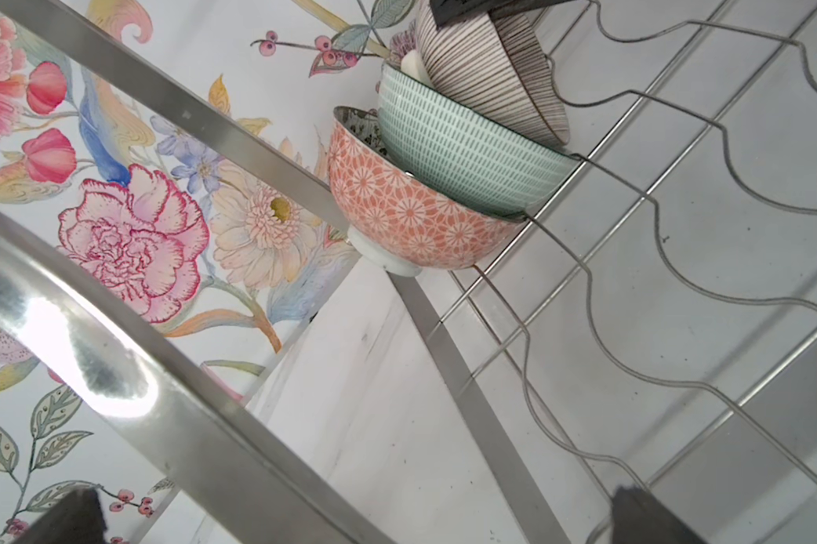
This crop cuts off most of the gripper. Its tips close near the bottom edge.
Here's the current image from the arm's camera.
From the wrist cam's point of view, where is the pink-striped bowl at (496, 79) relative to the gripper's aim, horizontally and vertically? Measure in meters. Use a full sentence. The horizontal and vertical correction to target the pink-striped bowl at (496, 79) is 0.064 m right and 0.036 m up.
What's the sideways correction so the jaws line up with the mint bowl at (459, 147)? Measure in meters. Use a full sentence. Taken left-right from the claw, the mint bowl at (459, 147) is located 0.049 m right.
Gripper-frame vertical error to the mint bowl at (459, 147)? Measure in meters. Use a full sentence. The up/down offset of the mint bowl at (459, 147) from the tool axis, in the tool frame, is 0.010 m up.
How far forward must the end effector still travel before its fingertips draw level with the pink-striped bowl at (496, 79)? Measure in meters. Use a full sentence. The gripper's remaining advance to be level with the pink-striped bowl at (496, 79) is 0.173 m.
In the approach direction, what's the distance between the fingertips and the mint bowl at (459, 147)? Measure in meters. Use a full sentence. Depth-wise, along the approach, the mint bowl at (459, 147) lies in front of the fingers by 0.164 m.
